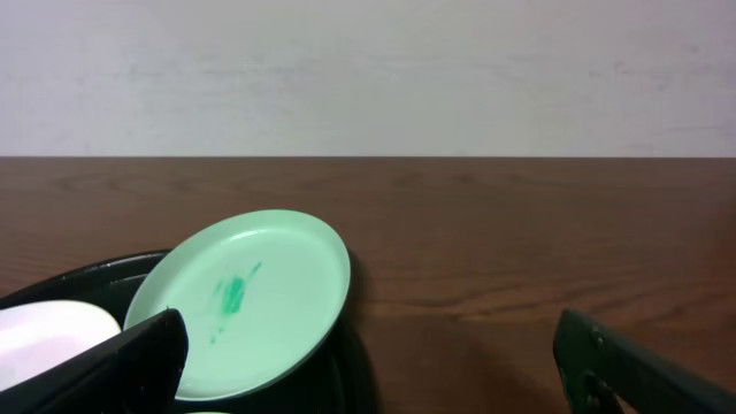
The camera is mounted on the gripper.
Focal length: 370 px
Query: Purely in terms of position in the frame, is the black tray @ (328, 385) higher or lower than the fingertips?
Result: Lower
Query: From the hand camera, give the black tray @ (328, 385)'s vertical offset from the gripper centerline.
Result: 15.2 cm down
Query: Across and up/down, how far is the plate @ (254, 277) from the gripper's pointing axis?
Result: 9.7 cm left and 12.1 cm down
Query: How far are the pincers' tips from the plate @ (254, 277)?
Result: 25.1 cm
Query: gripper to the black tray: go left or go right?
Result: Left
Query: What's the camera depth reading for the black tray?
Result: 26.1 cm
